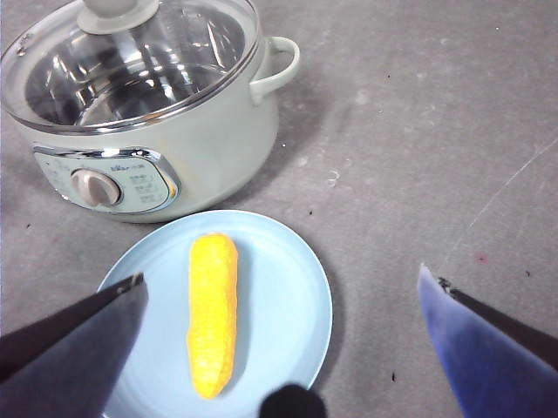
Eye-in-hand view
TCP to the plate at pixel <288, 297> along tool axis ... 0.171 meters
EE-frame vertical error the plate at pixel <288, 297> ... down: 0.122 meters
